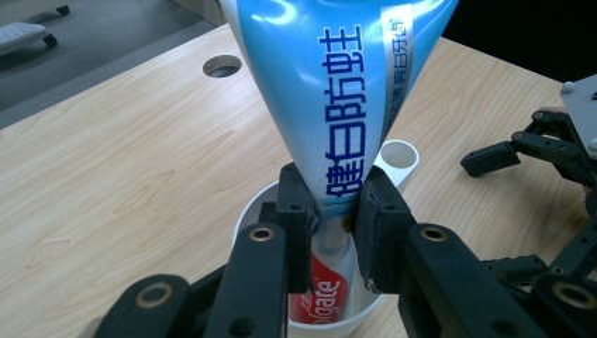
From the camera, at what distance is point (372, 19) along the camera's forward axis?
66 millimetres

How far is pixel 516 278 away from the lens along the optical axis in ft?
0.65

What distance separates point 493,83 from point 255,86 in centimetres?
28.1

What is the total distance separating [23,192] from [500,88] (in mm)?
507

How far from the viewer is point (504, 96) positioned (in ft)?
1.12

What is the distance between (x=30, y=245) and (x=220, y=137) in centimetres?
18.1

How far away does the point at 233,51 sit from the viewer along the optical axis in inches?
16.18

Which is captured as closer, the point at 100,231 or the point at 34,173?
the point at 100,231

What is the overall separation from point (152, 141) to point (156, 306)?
0.29 meters

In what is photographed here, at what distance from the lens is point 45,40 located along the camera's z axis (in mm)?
1496

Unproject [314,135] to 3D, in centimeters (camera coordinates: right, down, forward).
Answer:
(0.4, -0.8, 7.6)

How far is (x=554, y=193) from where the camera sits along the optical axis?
0.869ft

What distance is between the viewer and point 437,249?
0.222 ft

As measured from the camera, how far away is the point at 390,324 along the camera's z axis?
0.21 m

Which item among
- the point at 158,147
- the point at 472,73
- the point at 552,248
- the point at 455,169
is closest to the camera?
the point at 552,248

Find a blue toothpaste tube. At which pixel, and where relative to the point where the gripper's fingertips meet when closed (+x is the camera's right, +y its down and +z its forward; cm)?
(345, 90), offset (0.1, -2.5, -4.4)

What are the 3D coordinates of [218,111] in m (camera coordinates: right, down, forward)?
(-0.088, -0.063, 0.338)

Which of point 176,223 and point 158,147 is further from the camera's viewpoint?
point 158,147

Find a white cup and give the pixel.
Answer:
[256, 207]
